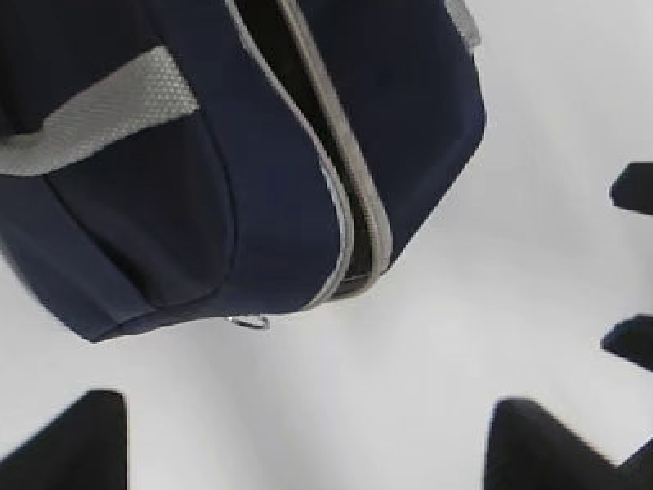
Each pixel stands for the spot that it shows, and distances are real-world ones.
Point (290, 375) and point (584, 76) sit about 308 millimeters from each other.
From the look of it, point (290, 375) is 428 millimeters from the camera.
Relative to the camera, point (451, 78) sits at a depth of 264 millimeters.
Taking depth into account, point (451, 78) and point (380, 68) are 24 millimeters apart.
